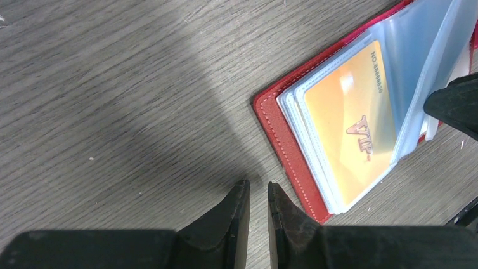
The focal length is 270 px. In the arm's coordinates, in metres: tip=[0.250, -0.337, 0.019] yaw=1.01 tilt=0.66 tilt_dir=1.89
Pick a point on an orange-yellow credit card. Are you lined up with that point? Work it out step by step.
Orange-yellow credit card: pixel (348, 101)
Spot straight below the gripper: (252, 182)
Error right in the picture ≈ 0.052 m
Error up in the picture ≈ 0.042 m
Picture right, in the arm's axes = (cos(yaw), sin(yaw)) = (cos(1.01), sin(1.01)) = (0.532, 0.847)
Picture up, in the arm's axes = (-sin(yaw), cos(yaw)) = (-0.847, 0.532)
Move = error right * picture right + error up * picture up = 0.052 * (0.532, 0.847) + 0.042 * (-0.847, 0.532) = (-0.008, 0.066) m
Target = tip + move = (0.250, -0.337) + (-0.008, 0.066) = (0.242, -0.271) m
Distance to move = sqrt((-0.008)^2 + 0.066^2) = 0.066 m
Lined up (within 0.02 m)? 0.066 >= 0.02, so no
